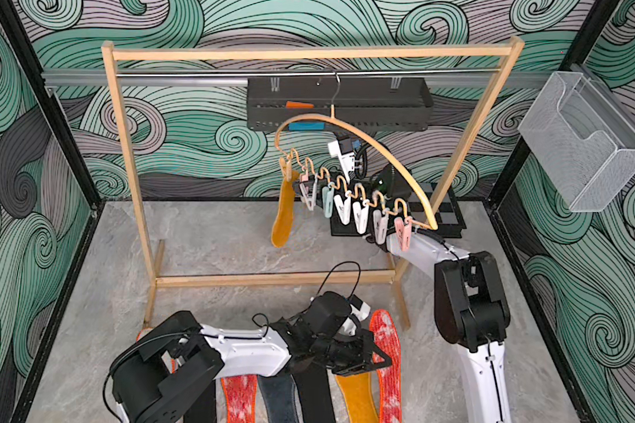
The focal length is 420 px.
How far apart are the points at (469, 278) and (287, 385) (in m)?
0.430
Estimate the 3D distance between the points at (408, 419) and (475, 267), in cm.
36.9
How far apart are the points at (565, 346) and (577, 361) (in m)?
0.047
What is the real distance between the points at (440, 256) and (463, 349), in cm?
14.2
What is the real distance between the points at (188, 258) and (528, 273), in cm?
90.6
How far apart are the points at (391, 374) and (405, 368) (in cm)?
11.4
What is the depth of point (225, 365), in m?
0.499
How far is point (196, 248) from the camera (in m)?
1.128
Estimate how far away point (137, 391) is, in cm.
48.2
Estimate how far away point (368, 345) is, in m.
0.749
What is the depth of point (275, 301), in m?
1.027
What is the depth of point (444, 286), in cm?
62.1
